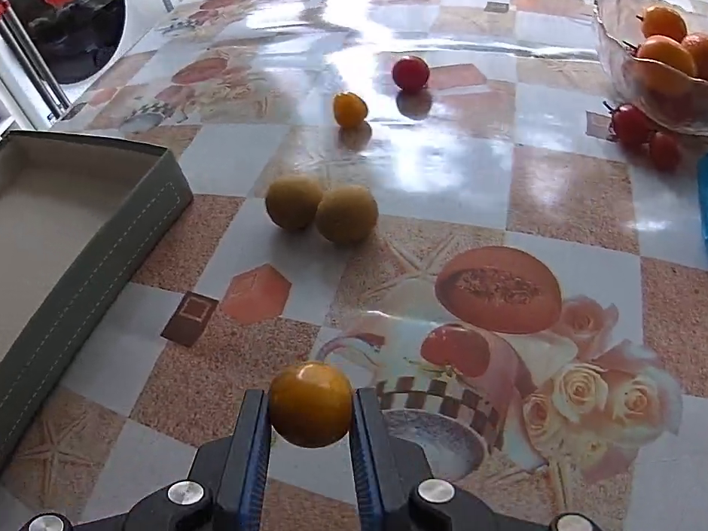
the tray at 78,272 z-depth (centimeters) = 19.3
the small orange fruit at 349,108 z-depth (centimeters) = 24.5
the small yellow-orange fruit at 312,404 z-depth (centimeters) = 11.1
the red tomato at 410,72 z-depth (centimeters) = 25.0
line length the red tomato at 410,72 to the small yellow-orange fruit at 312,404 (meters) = 0.218
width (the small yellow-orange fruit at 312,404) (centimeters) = 2.1
